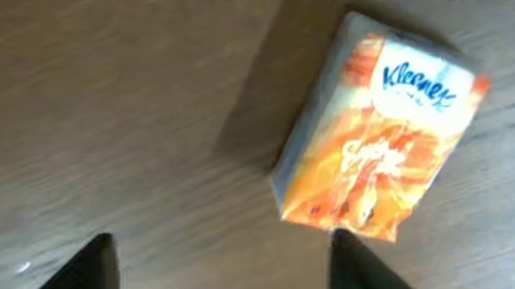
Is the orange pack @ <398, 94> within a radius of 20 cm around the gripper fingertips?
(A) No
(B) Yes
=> B
